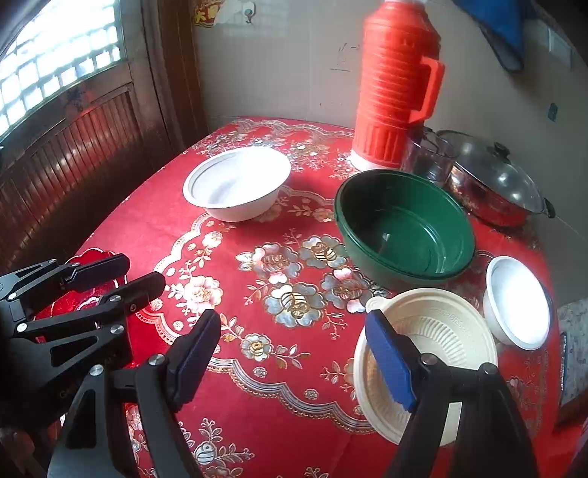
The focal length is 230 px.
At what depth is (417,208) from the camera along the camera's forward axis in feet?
0.98

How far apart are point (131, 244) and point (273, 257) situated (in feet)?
0.75

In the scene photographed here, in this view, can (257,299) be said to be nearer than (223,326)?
No

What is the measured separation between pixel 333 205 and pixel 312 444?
0.986ft

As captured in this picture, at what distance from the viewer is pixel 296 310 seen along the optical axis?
0.23 metres

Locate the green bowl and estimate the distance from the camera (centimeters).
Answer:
(404, 224), 30.4 centimeters

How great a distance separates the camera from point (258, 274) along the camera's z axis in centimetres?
26.0

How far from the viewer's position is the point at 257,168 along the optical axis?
0.35m

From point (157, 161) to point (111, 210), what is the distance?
21.8 centimetres

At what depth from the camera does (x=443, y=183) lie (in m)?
0.30

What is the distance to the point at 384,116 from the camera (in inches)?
12.06

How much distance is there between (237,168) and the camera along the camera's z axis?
35.6 cm

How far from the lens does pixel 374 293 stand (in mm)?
240

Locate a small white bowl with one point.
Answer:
(517, 300)

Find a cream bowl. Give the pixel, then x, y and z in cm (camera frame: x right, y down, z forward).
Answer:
(446, 326), at (15.8, 8.8, 19.0)

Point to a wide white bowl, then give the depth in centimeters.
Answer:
[236, 183], 36.0 centimeters

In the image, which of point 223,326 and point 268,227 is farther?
point 268,227

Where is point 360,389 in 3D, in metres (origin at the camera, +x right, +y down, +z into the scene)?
(0.048, 0.108, 0.137)

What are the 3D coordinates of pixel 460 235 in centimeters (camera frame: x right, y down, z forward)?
(20.7, -0.7, 23.6)

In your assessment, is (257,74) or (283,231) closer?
(283,231)

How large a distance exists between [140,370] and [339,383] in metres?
0.17
